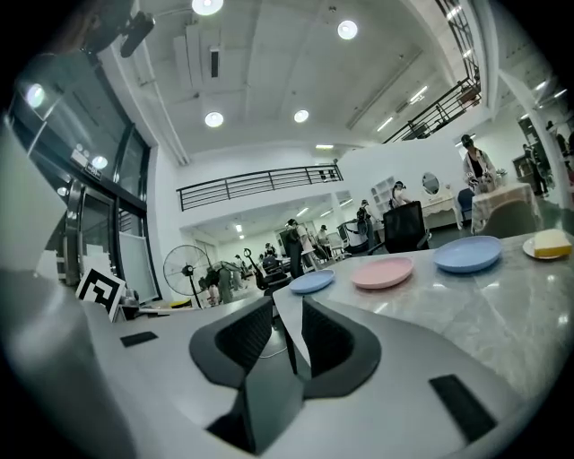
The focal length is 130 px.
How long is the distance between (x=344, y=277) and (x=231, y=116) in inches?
216.29

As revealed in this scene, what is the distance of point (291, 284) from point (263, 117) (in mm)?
5712

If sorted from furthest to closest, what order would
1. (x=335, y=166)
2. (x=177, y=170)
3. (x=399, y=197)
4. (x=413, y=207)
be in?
(x=335, y=166) → (x=177, y=170) → (x=399, y=197) → (x=413, y=207)

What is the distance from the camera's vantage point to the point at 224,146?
390.4cm

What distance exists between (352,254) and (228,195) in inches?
159.29

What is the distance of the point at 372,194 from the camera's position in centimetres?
382.1

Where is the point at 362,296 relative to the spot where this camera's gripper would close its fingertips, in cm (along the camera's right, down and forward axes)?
(24.3, 15.7, 26.6)

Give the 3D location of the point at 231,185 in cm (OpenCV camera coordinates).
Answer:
(-175.2, -140.3, 390.7)

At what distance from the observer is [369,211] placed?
12.379ft

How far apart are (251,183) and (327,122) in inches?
185.79

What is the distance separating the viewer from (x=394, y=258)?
0.485 metres

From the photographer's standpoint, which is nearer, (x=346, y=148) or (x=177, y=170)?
(x=177, y=170)

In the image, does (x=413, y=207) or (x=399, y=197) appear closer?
(x=413, y=207)

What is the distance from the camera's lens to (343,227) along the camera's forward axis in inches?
155.65

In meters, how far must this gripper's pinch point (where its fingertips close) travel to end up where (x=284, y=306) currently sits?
0.464

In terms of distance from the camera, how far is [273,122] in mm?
4467

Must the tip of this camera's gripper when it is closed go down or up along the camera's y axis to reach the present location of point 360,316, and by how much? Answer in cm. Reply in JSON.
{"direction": "down", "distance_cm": 15.6}

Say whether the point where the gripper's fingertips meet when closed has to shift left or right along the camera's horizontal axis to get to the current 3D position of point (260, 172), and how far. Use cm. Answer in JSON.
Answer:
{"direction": "left", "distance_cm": 89.4}

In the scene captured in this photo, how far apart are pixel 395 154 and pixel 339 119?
12.620ft

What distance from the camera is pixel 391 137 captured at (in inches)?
148.40

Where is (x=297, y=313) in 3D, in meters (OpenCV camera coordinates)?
(0.030, 0.277, 0.409)

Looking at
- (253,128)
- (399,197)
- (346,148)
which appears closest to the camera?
(399,197)

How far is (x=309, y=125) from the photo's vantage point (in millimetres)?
5115

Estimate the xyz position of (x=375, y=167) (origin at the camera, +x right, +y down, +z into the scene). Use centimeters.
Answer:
(266.0, -192.8, 349.4)

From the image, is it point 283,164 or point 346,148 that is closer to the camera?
point 283,164

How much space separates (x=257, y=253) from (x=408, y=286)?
634.2cm

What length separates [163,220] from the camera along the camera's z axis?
2466 mm
